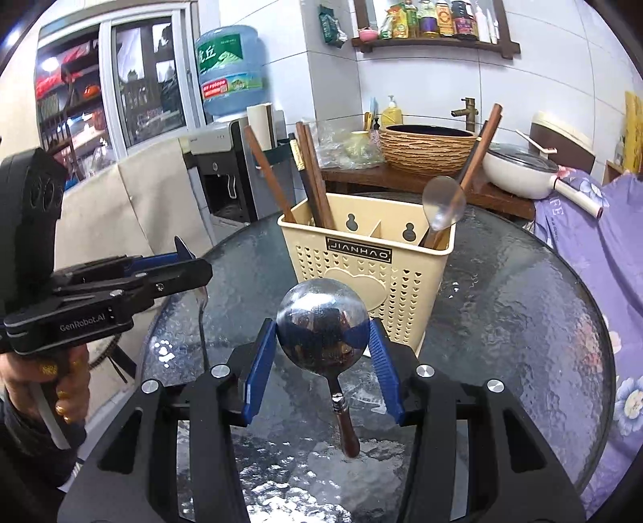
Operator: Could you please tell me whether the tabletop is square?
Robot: No, the tabletop is round.
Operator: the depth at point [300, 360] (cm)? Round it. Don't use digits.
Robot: twelve centimetres
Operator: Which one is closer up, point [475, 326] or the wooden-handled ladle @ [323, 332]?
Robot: the wooden-handled ladle @ [323, 332]
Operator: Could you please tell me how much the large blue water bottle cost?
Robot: Sorry, the photo can't show that.
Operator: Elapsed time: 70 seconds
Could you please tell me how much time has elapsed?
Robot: 70 seconds
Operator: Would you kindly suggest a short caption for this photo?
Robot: Gripper reaching for a ladle
